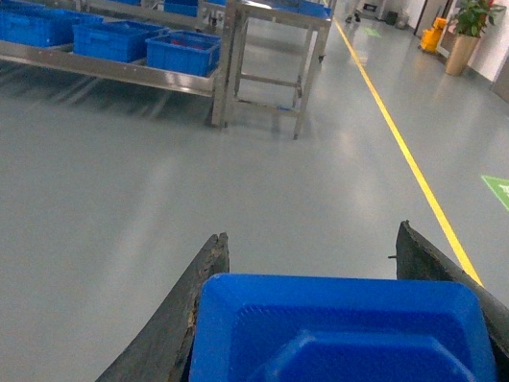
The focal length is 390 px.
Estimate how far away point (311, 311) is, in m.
0.062
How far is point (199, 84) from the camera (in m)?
2.219
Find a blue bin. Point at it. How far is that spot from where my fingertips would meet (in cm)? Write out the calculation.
Where the fingertips would meet: at (310, 248), depth ~ 10.0 cm
Blue bin: at (266, 328), depth ~ 6.3 cm
Ahead = object depth - fingertip depth = 6.3 - 10.0 = -3.7 cm
Right of the fingertips ~ -1.0 cm
Down from the fingertips ~ 0.5 cm
Distance = sqrt(ahead**2 + right**2 + down**2) = sqrt((-3.7)**2 + (-1.0)**2 + 0.5**2) = 3.9 cm
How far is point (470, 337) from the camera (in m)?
0.063
